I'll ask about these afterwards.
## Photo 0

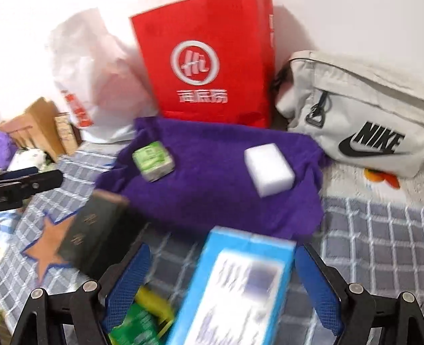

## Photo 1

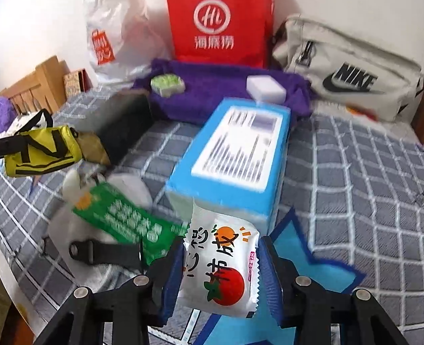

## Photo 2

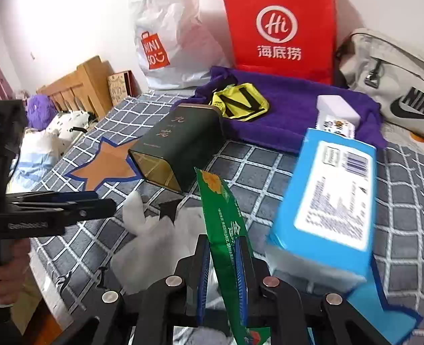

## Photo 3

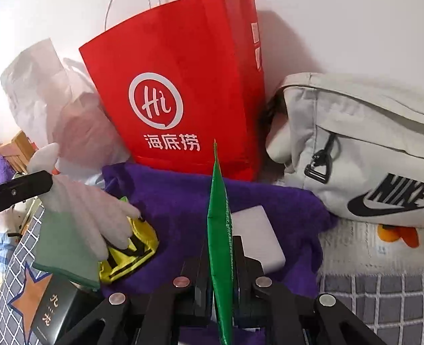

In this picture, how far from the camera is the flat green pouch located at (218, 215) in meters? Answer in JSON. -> {"estimate_m": 0.095}
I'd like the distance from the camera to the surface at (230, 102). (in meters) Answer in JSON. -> {"estimate_m": 0.218}
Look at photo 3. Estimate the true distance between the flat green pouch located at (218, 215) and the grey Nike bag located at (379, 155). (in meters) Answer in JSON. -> {"estimate_m": 0.194}
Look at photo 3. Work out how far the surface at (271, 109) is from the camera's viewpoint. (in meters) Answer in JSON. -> {"estimate_m": 0.288}
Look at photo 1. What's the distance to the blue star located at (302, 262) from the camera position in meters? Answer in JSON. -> {"estimate_m": 0.161}
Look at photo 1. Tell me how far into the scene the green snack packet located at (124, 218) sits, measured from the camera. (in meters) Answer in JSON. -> {"estimate_m": 0.181}
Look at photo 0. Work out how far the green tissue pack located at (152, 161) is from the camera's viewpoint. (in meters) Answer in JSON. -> {"estimate_m": 0.347}
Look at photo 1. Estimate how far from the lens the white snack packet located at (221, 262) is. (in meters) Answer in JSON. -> {"estimate_m": 0.103}
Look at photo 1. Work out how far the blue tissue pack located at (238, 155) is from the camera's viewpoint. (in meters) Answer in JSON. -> {"estimate_m": 0.183}
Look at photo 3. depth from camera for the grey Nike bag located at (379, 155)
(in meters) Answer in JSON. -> {"estimate_m": 0.168}
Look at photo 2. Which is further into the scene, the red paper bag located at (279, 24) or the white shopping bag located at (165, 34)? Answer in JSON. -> {"estimate": "white shopping bag"}
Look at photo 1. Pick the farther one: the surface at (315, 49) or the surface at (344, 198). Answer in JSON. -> {"estimate": "surface at (315, 49)"}
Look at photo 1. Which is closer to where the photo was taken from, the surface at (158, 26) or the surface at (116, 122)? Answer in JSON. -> {"estimate": "surface at (116, 122)"}
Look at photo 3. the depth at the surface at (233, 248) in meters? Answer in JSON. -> {"estimate_m": 0.100}
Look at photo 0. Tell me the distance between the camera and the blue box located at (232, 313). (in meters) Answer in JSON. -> {"estimate_m": 0.149}
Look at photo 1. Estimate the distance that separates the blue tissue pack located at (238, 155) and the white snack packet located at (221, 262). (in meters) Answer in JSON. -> {"estimate_m": 0.104}
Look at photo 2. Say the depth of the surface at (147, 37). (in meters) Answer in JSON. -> {"estimate_m": 0.394}
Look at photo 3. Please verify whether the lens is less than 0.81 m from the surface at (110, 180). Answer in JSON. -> {"estimate": true}
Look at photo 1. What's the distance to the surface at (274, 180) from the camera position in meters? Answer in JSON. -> {"estimate_m": 0.164}
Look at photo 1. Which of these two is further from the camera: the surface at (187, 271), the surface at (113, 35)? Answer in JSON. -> {"estimate": "surface at (113, 35)"}
